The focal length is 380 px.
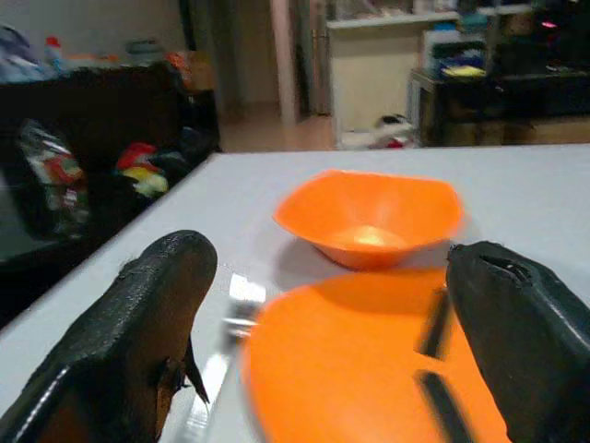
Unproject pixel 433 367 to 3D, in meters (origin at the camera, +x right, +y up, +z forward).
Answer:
(0.092, -0.100, 0.257)

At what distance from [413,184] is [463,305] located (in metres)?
0.361

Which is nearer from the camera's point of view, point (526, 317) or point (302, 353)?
point (526, 317)

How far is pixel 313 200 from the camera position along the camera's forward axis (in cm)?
44.4

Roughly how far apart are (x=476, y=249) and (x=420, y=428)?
0.581ft

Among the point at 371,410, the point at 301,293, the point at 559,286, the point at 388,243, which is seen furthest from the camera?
the point at 388,243

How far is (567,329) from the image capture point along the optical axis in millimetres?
62

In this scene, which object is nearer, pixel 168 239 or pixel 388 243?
pixel 168 239

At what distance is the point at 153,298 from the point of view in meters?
0.068

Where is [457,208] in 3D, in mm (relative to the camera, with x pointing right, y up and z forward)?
(157, 14, 370)

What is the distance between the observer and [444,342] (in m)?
0.276

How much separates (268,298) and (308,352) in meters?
0.083

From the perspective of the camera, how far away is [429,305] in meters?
0.312

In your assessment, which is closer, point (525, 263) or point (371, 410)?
point (525, 263)

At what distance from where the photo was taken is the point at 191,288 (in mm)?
85

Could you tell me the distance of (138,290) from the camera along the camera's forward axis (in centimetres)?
6.8

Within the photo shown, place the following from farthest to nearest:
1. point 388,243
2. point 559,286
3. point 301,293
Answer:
1. point 388,243
2. point 301,293
3. point 559,286

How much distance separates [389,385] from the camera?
250 millimetres

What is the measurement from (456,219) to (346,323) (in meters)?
0.151

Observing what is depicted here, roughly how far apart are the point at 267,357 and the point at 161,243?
20.1 centimetres

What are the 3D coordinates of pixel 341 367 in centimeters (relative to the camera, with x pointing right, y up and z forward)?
(3.0, -10.2, 26.4)

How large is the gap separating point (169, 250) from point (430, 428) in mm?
207

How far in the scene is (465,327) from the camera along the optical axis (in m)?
0.091
